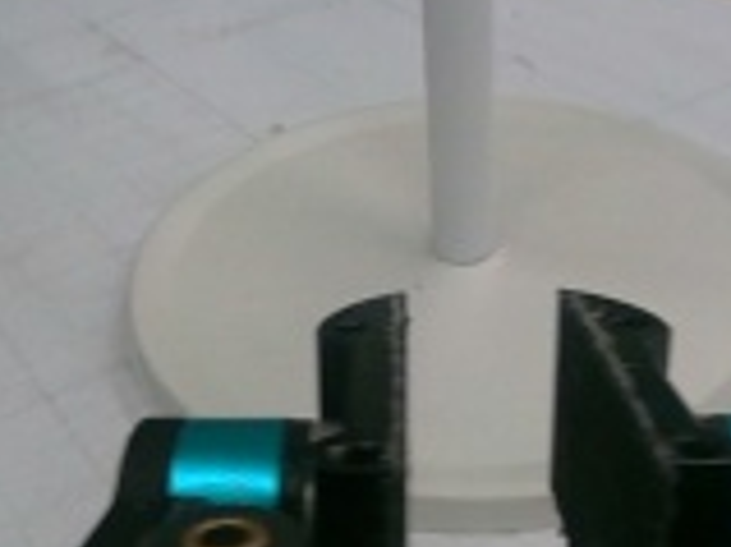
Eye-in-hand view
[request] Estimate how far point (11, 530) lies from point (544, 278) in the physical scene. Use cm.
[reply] 16.2 cm.
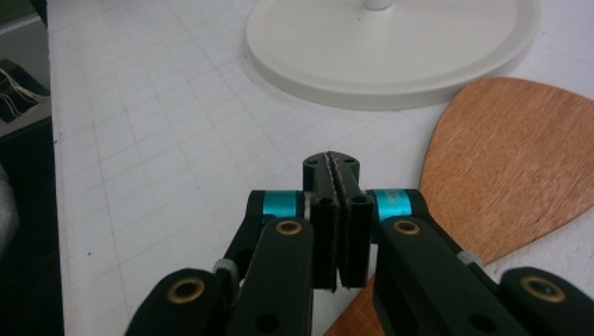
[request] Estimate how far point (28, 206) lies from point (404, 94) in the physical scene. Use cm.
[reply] 23.2 cm.
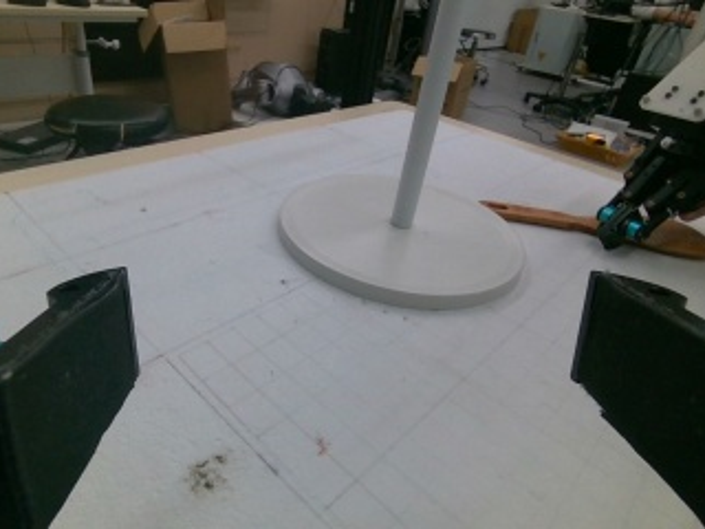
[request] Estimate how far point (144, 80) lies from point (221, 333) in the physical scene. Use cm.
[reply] 232.1 cm.
